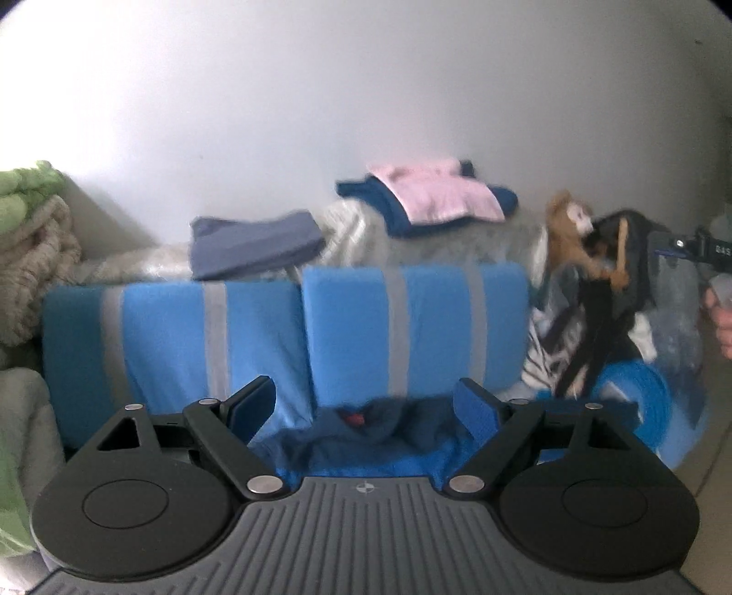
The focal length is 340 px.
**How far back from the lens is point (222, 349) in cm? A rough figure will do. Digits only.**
61

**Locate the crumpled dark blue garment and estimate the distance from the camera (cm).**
(366, 435), 65 centimeters

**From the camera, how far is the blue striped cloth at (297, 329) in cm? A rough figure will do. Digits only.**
68

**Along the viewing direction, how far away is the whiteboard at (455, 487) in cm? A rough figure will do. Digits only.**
can't see any whiteboard

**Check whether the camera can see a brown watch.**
no

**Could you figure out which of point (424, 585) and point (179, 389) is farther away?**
point (179, 389)

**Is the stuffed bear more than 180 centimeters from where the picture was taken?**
no

